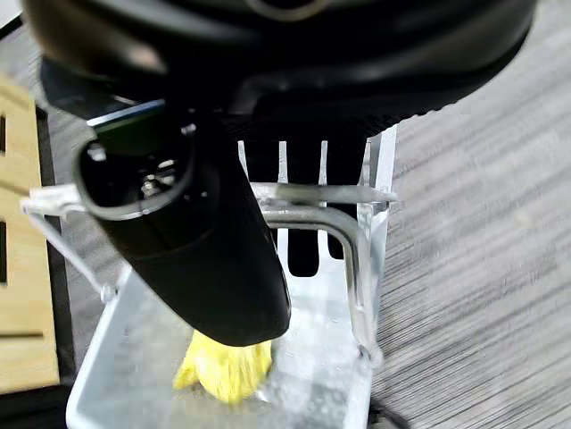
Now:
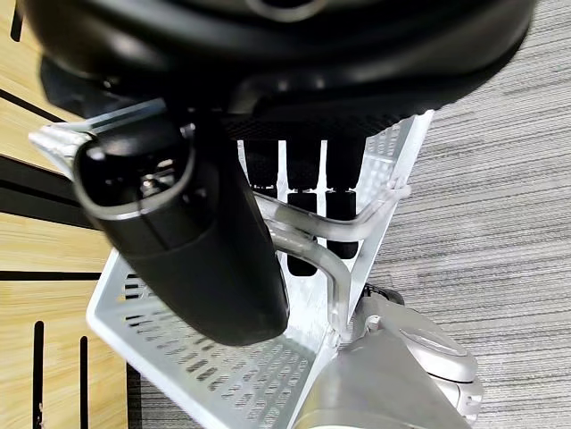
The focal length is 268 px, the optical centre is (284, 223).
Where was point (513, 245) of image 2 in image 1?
[455, 317]
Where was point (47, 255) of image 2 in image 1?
out of view
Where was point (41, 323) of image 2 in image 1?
out of view
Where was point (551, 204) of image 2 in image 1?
[469, 267]
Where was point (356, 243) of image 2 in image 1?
moved
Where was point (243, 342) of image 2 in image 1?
on the gripper
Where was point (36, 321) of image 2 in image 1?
out of view
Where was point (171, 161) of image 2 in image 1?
on the gripper
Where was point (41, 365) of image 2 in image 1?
out of view
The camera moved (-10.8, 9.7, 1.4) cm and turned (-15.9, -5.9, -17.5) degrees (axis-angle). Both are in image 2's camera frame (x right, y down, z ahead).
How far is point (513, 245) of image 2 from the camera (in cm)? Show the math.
Match in image 1: (455, 317)
Lens distortion: small
Without the rotation = (455, 317) rotated by (15.9, 5.9, 17.5) degrees = (454, 293)
Disparity in x = 454 - 513 = -59 px
Pixels from centre = 454 - 284 = 170 px
Depth = (focal length · move right - pixels from centre · move ahead) / disparity = (268 · (-10.8) - 170 · 1.4) / (-59) = (-2894.4 - 238) / (-59) = -3132.4 / (-59) = 53.1 cm
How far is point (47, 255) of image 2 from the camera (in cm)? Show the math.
Match in image 1: out of view, so can't triangulate
Estimated depth ≈ 50.4 cm
